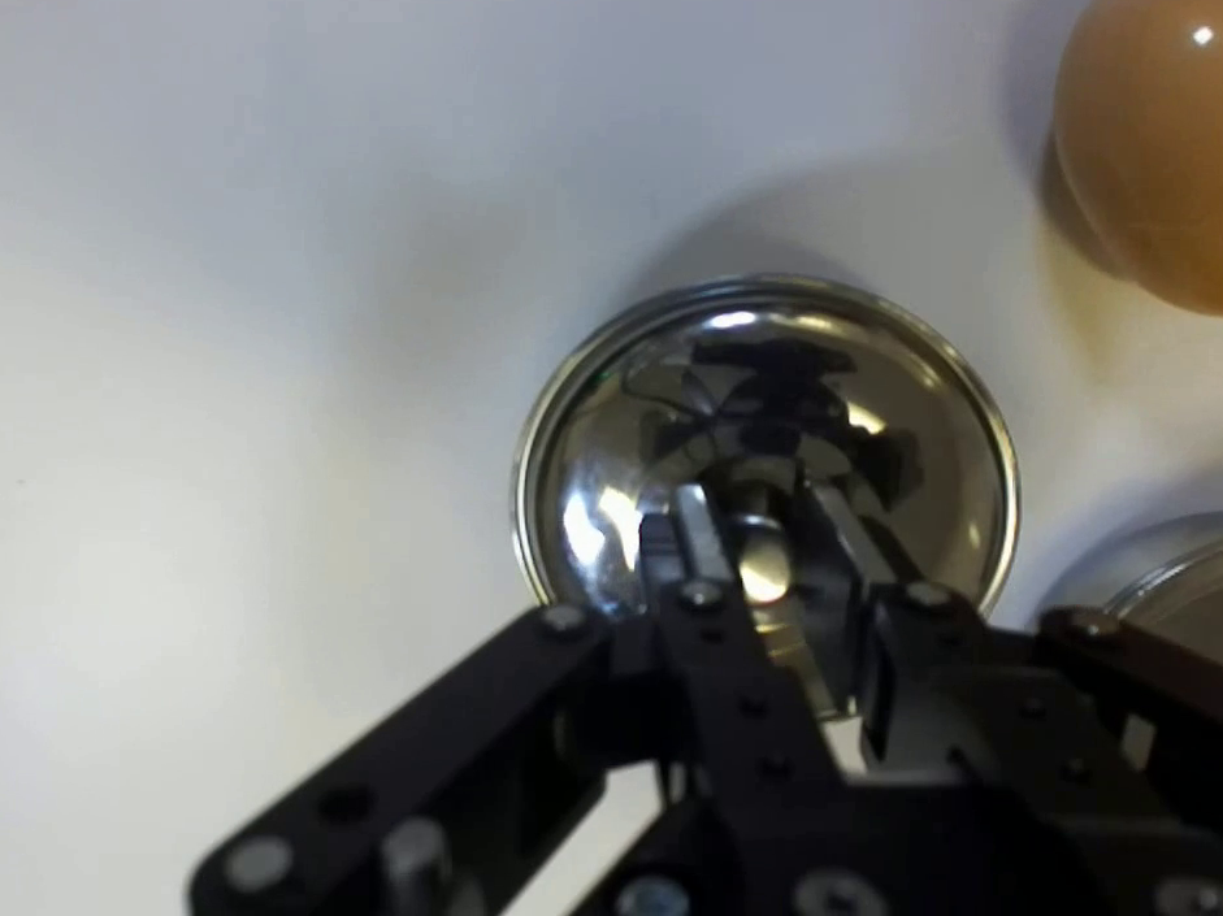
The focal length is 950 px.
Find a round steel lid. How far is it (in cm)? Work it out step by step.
Position in the image: (759, 372)
Edge pixels: (521, 446), (1009, 443)
Apparent size = √((1009 - 521)² + (446 - 443)²) = 488 px
Actual size ≈ 9.5 cm
Depth = focal length × actual size / apparent size = 950 × 9.5 / 488 = 18.5 cm
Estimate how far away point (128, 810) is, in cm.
23.5
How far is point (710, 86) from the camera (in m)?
0.179
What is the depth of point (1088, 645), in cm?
11.7
